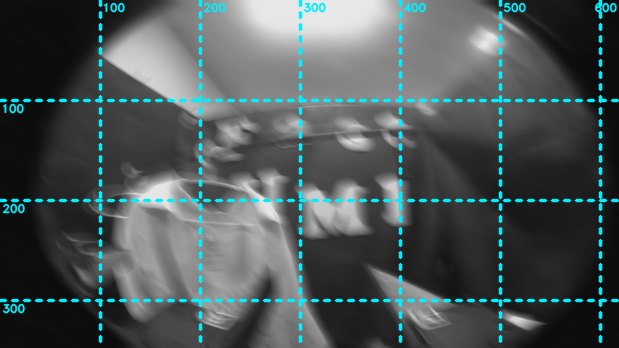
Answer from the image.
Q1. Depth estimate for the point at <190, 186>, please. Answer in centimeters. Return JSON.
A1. {"result_cm": 102.5}

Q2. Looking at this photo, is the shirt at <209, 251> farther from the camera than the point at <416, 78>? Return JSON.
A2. {"result": false}

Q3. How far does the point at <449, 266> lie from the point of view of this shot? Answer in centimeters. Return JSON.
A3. {"result_cm": 66.9}

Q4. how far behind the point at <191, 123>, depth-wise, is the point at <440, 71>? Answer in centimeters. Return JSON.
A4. {"result_cm": 54.7}

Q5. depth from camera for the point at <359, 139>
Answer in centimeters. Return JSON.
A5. {"result_cm": 110.5}

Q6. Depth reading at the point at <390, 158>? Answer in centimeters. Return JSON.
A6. {"result_cm": 103.7}

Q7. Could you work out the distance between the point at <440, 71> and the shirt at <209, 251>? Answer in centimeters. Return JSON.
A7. {"result_cm": 322.5}

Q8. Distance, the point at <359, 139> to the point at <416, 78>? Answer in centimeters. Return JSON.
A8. {"result_cm": 216.0}

